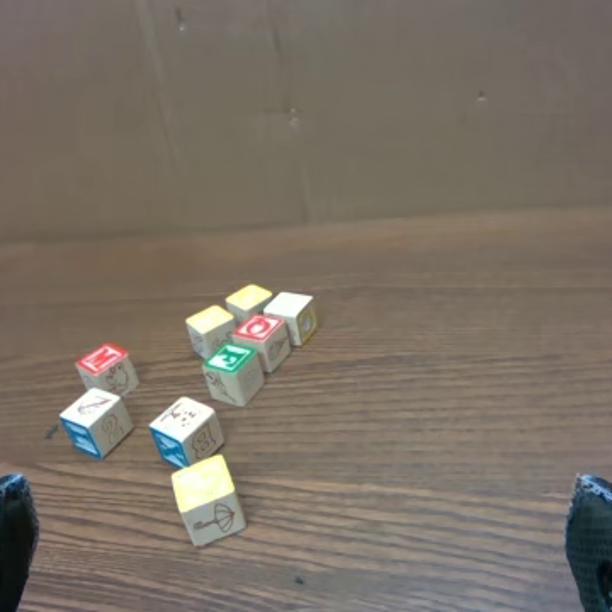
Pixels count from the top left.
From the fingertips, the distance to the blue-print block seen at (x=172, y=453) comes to 26.1cm.
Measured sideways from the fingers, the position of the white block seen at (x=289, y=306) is 0.8cm left.
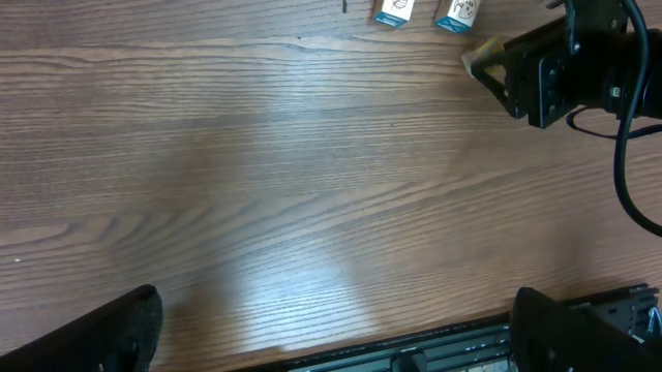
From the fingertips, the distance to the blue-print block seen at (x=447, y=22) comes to 34.6cm.
